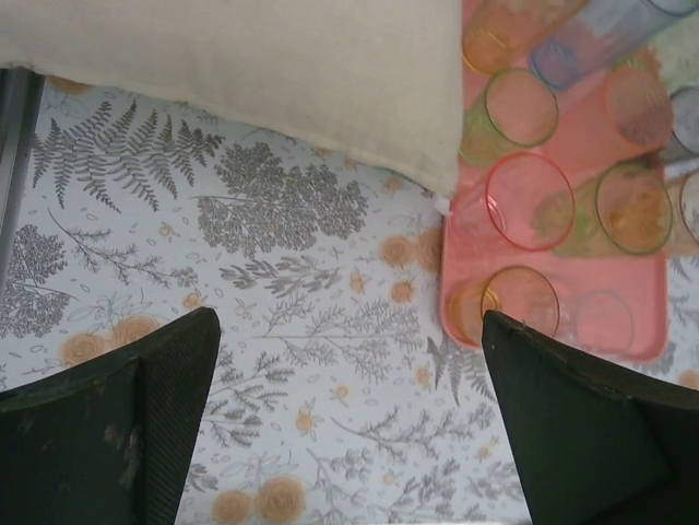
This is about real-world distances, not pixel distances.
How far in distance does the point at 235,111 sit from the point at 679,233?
398 mm

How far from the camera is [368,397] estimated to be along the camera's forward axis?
390 millimetres

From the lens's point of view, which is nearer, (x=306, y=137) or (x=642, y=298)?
(x=306, y=137)

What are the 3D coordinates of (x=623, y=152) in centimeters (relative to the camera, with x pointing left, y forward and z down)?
(-25.3, 38.6, -10.1)

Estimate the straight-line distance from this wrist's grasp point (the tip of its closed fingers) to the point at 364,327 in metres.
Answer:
0.252

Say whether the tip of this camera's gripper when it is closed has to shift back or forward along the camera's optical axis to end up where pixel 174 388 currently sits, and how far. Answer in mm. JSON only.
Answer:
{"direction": "back", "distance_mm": 38}

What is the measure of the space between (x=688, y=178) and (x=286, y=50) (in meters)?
0.376

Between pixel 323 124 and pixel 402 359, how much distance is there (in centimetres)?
22.2

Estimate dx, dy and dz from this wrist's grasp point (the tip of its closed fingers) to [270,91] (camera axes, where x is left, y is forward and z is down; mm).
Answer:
(54, 153, -141)

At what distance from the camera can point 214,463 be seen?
35.4cm

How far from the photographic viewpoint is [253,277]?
380 mm

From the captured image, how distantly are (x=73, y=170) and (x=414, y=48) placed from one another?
11.57 inches

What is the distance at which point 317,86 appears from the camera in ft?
0.988

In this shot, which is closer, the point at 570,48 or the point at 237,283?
the point at 237,283

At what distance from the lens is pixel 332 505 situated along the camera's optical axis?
0.370m

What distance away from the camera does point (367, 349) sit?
395mm

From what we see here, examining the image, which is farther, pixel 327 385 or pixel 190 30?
pixel 327 385

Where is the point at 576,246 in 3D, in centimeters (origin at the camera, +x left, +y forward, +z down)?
(-21.9, 40.4, -1.6)

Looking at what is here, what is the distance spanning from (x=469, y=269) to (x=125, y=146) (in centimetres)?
33.8

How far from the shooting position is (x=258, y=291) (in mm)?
379

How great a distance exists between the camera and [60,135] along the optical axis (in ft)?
1.176

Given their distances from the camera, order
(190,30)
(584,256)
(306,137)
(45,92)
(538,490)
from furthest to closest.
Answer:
(584,256) > (45,92) > (306,137) > (190,30) > (538,490)

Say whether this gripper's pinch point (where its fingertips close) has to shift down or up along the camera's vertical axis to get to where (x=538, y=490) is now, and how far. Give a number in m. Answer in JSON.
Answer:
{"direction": "down", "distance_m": 0.037}

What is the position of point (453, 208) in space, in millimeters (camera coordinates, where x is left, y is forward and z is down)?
(-102, 404, -52)

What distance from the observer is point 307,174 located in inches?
15.90

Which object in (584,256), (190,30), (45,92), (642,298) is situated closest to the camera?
(190,30)

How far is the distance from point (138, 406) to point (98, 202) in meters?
0.323
